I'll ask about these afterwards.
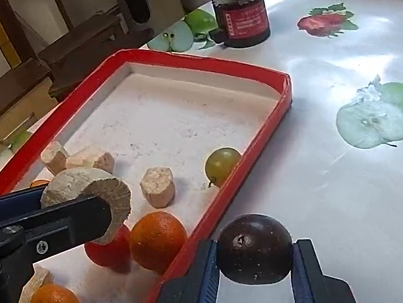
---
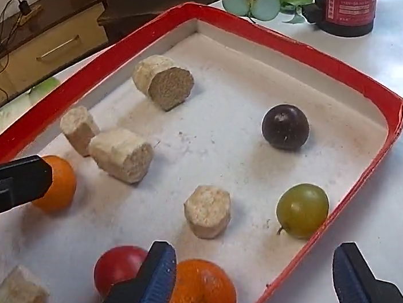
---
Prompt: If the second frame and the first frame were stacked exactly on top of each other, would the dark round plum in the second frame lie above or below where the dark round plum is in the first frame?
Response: above

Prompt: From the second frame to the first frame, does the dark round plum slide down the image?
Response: yes

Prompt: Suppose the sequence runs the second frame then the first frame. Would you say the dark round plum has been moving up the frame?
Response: no

